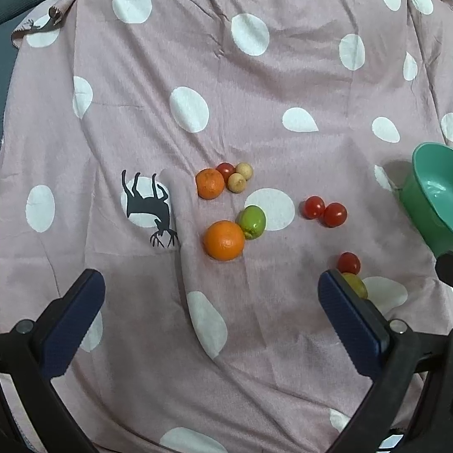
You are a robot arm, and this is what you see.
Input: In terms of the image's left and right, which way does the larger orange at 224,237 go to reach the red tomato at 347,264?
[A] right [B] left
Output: [A] right
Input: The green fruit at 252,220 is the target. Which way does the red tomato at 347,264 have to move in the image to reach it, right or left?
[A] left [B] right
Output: [A] left
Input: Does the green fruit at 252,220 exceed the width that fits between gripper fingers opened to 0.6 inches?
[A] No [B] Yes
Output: [B] Yes
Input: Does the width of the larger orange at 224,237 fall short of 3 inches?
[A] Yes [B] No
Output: [A] Yes
